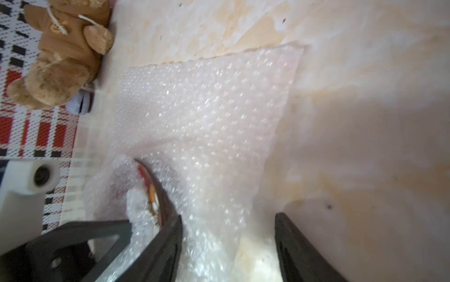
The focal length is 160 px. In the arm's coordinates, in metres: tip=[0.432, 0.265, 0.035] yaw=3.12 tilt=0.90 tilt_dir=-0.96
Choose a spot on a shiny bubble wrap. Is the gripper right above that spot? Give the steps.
Shiny bubble wrap: at (200, 112)
Going straight down, the gripper lands at: (244, 221)
Gap right in the picture ≈ -0.044 m
Gap up in the picture ≈ 0.086 m
Picture right, in the arm's axes = (cos(yaw), sin(yaw)) = (cos(3.12), sin(3.12)) = (-1.000, 0.022)
Picture up, in the arm's axes = (-sin(yaw), cos(yaw)) = (-0.022, -1.000)
Move = gap right · picture right + gap up · picture up = -0.044 · (-1.000, 0.022) + 0.086 · (-0.022, -1.000) = (0.042, -0.087) m
Target = tip + move = (0.432, 0.265) + (0.042, -0.087) = (0.474, 0.178) m
Length of the move = √(0.042² + (-0.087)²) = 0.097 m
Lined up (within 0.02 m)? 0.097 ≥ 0.02, so no
